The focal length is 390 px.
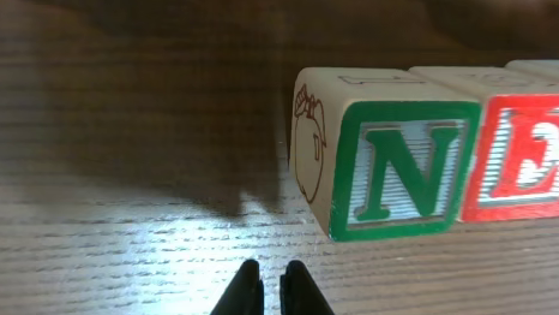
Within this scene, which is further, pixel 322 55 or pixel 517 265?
pixel 517 265

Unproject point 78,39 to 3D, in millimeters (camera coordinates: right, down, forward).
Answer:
(-43, -25, 81)

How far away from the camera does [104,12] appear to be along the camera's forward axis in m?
0.080

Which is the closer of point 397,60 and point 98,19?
point 98,19

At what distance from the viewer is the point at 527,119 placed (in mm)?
79

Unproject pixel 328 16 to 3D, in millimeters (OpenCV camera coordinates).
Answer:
(11, -33, 92)

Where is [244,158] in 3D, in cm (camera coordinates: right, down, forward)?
(-0.9, 0.0, 10.1)

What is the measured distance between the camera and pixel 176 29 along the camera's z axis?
0.085 meters

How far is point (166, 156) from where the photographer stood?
96 mm

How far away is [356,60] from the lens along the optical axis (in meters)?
0.098

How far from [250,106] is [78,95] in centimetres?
3.9

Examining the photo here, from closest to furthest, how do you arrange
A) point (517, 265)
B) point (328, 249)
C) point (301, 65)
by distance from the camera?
point (301, 65) < point (328, 249) < point (517, 265)

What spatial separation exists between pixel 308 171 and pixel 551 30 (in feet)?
0.268

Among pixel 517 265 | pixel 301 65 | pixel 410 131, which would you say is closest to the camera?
pixel 410 131

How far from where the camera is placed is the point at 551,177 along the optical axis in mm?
88

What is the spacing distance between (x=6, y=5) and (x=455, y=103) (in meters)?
0.090

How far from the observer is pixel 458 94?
0.077 meters

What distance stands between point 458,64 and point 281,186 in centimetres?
5.8

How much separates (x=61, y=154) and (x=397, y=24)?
0.285 feet

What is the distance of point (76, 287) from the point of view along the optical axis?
10.4cm

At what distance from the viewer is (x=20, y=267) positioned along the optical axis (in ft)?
0.321

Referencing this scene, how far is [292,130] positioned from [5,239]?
0.249 feet

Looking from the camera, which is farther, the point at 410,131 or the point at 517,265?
the point at 517,265
